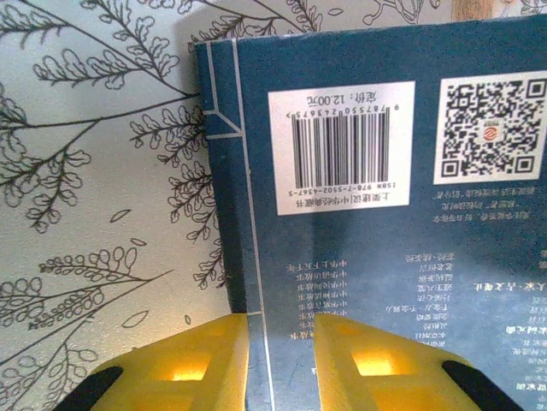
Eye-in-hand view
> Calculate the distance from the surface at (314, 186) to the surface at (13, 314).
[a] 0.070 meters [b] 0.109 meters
a
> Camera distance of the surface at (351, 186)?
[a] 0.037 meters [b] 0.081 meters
b
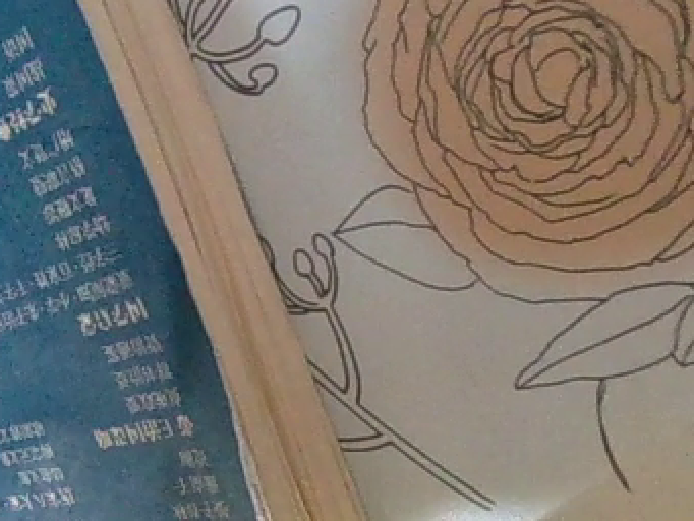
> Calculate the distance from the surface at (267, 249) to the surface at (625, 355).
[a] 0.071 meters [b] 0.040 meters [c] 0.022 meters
b
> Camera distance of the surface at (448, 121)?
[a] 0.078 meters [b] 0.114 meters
a
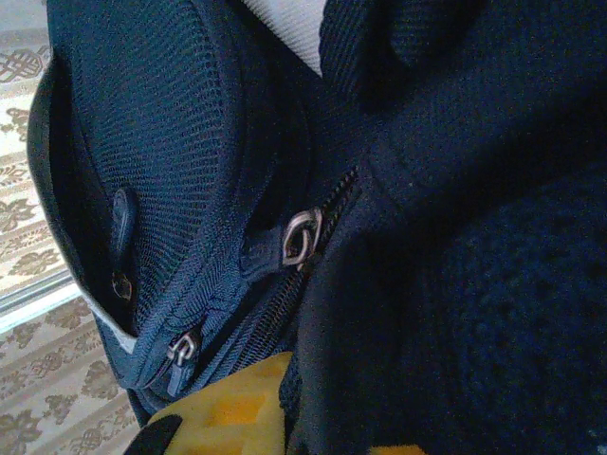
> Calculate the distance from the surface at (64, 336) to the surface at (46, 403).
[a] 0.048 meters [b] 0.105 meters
b
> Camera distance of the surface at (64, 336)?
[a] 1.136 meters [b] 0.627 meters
b
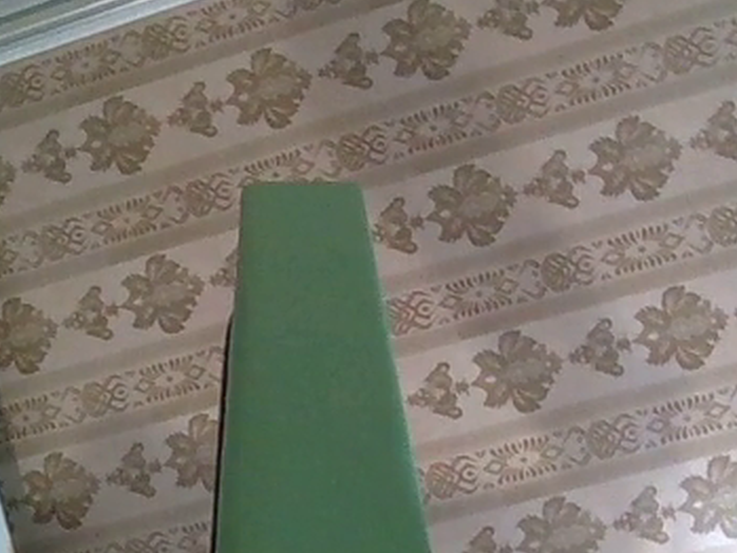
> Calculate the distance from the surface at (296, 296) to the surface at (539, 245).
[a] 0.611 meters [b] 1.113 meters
a
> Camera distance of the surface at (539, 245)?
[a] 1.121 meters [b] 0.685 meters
b
